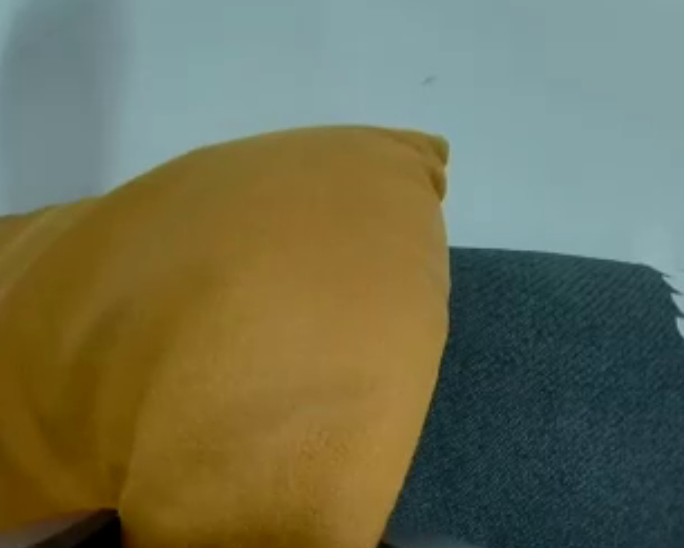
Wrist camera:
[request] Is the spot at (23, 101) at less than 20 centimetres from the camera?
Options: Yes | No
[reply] No
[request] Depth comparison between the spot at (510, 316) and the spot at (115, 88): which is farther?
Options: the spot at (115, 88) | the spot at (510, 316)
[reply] the spot at (115, 88)
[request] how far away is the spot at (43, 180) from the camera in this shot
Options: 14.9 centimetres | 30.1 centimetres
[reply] 30.1 centimetres
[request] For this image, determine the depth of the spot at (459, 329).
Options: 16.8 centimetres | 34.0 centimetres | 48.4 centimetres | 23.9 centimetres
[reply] 23.9 centimetres
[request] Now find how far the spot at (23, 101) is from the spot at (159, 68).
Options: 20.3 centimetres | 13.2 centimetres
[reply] 20.3 centimetres
